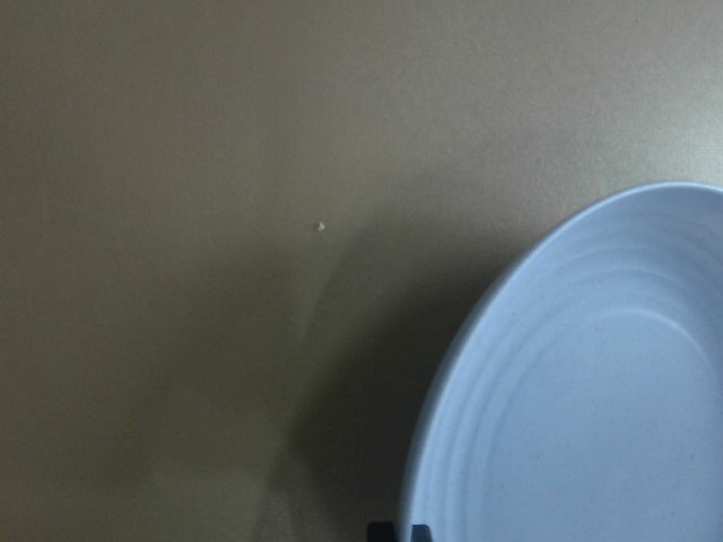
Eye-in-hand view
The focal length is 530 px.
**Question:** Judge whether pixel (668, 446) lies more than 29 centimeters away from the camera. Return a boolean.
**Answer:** False

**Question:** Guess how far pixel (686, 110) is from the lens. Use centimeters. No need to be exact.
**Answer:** About 24 centimeters

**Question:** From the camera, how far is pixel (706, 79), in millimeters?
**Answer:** About 245 millimeters

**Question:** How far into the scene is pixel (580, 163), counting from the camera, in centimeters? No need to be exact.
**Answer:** About 22 centimeters

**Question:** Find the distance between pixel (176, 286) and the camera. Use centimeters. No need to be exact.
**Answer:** About 16 centimeters

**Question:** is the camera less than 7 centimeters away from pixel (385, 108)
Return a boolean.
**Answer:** False

